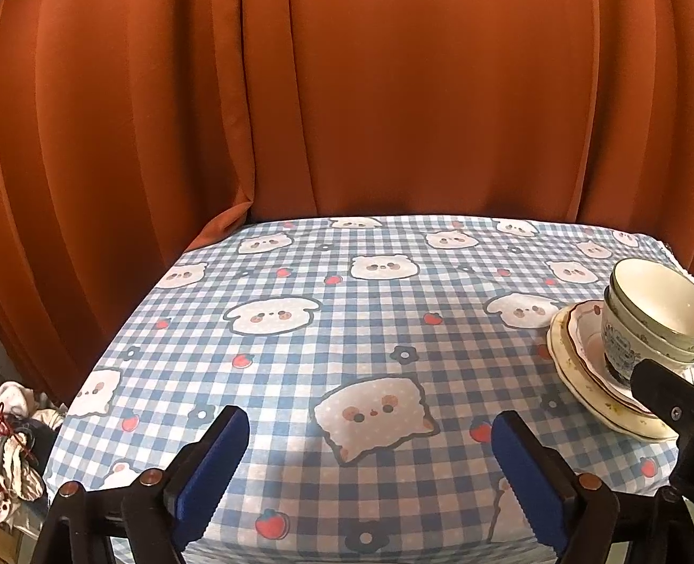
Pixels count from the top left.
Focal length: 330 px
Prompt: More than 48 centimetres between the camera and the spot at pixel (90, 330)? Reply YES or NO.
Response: YES

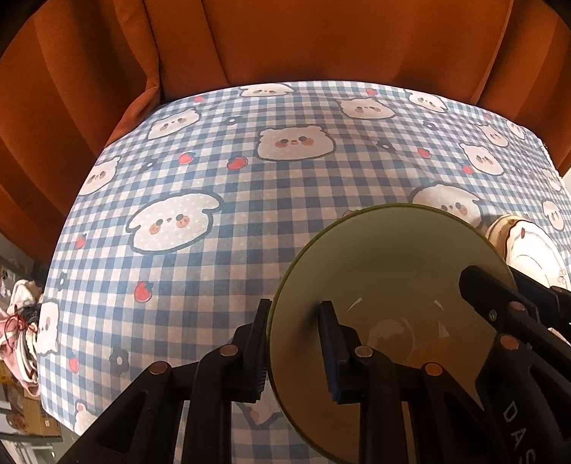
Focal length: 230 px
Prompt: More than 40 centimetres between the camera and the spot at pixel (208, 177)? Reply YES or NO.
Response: NO

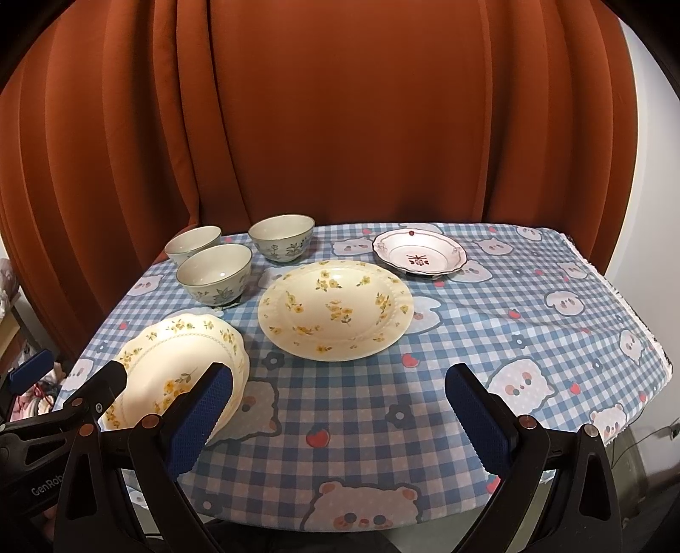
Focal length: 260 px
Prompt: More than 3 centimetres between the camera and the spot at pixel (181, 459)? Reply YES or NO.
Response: YES

